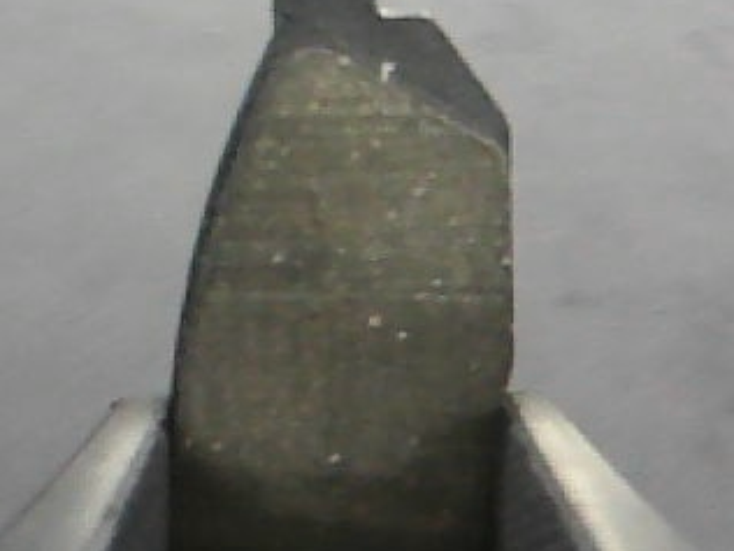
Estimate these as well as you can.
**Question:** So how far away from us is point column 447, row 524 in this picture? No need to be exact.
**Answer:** About 13 cm.

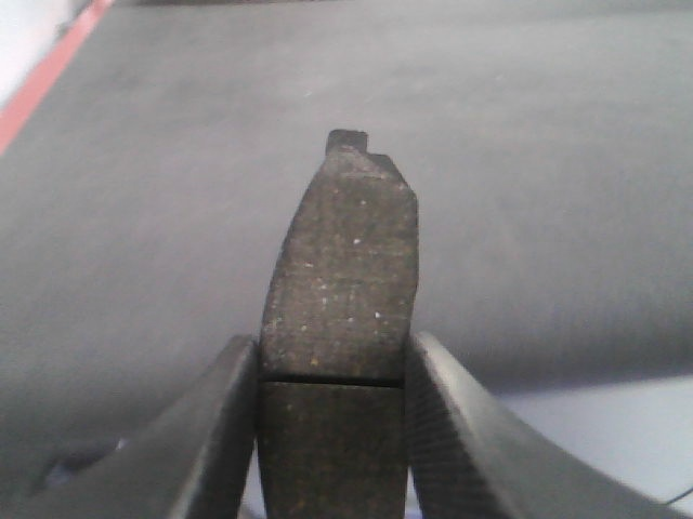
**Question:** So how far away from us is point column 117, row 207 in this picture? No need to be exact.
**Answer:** About 55 cm.

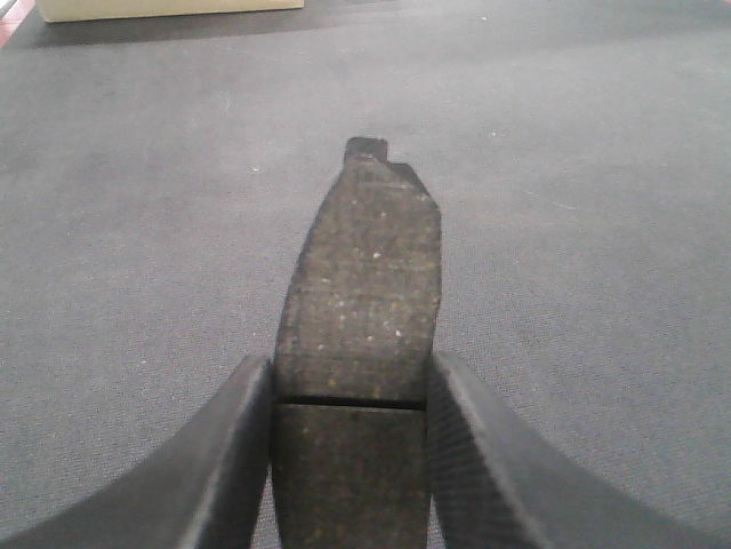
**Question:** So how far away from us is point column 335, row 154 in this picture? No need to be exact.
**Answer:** About 63 cm.

